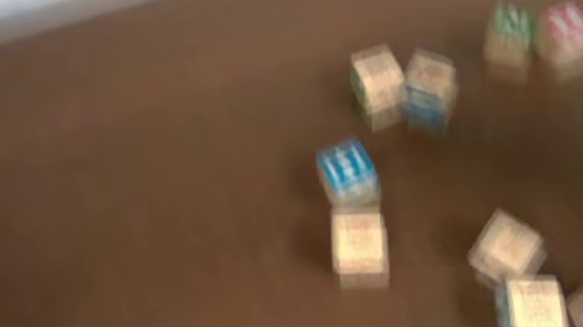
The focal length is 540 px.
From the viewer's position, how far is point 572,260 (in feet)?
1.086

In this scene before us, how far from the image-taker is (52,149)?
42.2cm

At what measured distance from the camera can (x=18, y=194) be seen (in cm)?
40.4

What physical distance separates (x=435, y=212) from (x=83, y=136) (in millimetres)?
268

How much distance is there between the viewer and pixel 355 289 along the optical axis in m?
0.338

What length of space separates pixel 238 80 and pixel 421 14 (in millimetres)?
167

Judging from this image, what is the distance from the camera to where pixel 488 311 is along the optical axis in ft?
1.051

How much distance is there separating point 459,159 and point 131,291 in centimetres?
24.3

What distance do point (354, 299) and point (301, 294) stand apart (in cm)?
3.4

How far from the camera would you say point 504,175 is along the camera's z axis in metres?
0.370

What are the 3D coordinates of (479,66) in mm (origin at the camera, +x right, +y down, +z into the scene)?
(152, -78, 426)

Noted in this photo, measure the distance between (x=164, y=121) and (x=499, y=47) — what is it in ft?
0.876

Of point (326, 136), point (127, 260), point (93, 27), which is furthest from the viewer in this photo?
point (93, 27)

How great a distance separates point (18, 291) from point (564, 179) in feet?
1.240

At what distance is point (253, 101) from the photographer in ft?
1.406

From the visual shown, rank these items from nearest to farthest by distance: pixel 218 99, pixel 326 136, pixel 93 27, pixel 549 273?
pixel 549 273 → pixel 326 136 → pixel 218 99 → pixel 93 27

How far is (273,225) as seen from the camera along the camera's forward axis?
36.9 centimetres

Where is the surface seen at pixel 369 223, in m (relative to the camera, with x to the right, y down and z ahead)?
(0.048, 0.037, 0.327)

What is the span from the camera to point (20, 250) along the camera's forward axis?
37.9cm

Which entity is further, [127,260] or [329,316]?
[127,260]

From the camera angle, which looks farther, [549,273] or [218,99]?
[218,99]

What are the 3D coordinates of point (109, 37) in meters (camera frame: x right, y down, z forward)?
(-0.151, -0.105, 0.481)

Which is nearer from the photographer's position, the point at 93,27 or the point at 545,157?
the point at 545,157
